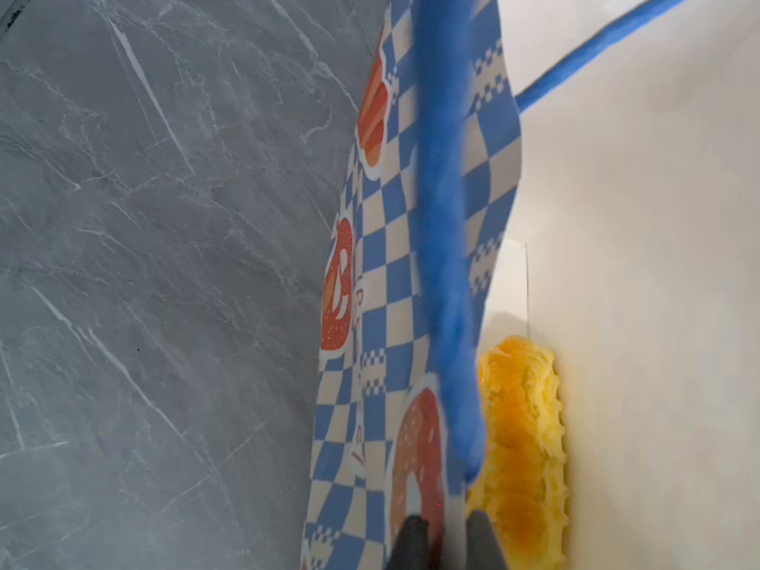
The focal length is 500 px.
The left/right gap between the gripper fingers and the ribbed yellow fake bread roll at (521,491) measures four centimetres right.
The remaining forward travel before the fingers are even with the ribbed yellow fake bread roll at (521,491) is thirteen centimetres.
